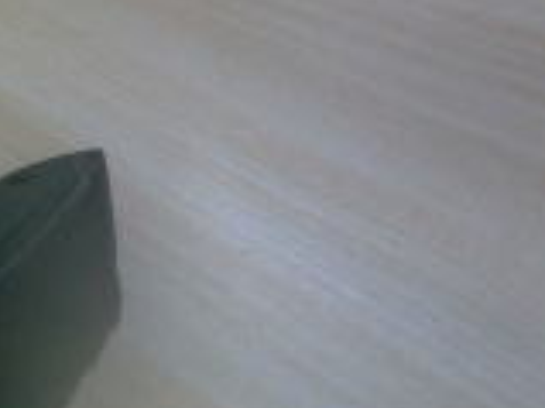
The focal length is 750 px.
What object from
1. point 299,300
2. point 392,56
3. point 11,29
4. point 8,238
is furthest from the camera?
point 11,29

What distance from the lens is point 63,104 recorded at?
0.662 feet

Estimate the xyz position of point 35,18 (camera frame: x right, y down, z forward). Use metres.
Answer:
(-0.067, -0.053, 0.221)

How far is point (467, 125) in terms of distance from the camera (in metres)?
0.172

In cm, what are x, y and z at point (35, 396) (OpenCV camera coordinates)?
(-2.3, 1.9, 8.1)

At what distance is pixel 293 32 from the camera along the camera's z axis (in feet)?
0.650

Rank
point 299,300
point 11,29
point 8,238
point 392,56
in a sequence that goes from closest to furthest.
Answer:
point 8,238
point 299,300
point 392,56
point 11,29

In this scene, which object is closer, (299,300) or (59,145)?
(299,300)

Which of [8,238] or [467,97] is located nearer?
[8,238]

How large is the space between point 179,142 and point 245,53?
0.031 meters

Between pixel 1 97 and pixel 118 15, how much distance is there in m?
0.038

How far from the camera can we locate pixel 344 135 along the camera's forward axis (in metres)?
0.178

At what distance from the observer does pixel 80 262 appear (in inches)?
3.47

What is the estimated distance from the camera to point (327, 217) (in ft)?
0.551

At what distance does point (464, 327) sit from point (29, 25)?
14.9 centimetres

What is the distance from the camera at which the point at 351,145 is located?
17.6 centimetres

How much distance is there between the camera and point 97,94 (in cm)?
20.1

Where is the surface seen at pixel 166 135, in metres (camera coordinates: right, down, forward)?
(-0.025, -0.017, 0.189)

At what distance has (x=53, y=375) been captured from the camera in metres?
0.084

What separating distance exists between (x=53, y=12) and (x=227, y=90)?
0.065 metres

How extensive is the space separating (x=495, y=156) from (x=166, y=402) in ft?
0.286

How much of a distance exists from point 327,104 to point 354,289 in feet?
0.163

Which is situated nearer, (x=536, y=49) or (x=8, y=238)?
(x=8, y=238)
